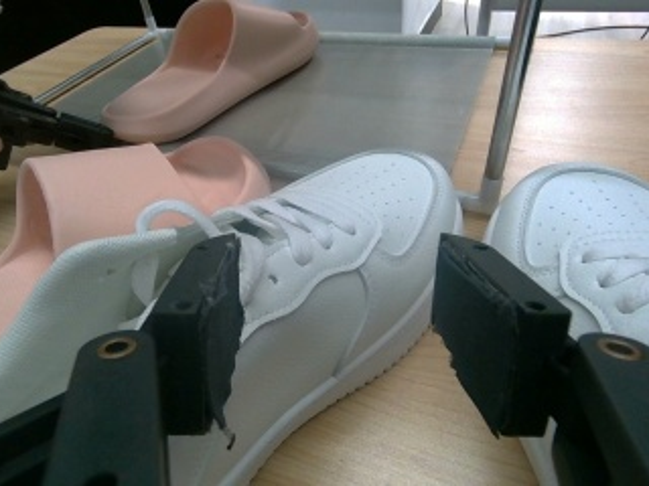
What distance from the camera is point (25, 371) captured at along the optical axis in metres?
0.137

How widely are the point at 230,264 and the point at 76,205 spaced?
0.488 feet

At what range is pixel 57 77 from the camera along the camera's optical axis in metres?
0.525

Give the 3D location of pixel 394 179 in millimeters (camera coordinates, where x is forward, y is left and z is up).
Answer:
(217, -34, 31)

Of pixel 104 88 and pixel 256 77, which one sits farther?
pixel 104 88

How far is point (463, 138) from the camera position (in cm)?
33.9

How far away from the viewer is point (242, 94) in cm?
39.8

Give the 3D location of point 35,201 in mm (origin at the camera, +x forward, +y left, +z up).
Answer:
(233, 160, 23)

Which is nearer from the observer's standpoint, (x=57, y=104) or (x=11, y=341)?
(x=11, y=341)

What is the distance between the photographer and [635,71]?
38.7cm

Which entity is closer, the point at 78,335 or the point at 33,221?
the point at 78,335

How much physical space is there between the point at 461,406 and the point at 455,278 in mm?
124

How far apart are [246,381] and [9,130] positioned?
0.294 m

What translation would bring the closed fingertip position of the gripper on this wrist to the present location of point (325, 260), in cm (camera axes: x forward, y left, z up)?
(4.6, 0.2, 0.0)

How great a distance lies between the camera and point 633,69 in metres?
0.389

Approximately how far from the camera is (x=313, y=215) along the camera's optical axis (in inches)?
7.09

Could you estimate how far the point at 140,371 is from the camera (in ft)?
0.194

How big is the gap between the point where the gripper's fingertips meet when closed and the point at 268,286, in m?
0.032

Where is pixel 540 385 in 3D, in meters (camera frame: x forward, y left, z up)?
(0.075, -0.036, -0.024)

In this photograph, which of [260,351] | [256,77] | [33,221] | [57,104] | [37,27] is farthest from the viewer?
[37,27]

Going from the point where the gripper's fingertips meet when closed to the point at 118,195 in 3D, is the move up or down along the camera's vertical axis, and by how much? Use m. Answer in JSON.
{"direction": "up", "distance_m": 0.030}

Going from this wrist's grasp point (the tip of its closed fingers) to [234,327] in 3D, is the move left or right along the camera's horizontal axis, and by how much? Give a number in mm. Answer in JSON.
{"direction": "left", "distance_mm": 21}

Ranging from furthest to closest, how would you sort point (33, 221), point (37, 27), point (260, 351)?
point (37, 27) > point (33, 221) > point (260, 351)

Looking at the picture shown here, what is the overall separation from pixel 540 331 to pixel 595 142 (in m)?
0.307

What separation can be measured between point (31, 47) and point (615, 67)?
3.945ft

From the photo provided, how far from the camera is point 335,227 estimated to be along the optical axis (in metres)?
0.173

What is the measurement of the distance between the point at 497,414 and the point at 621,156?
297 mm
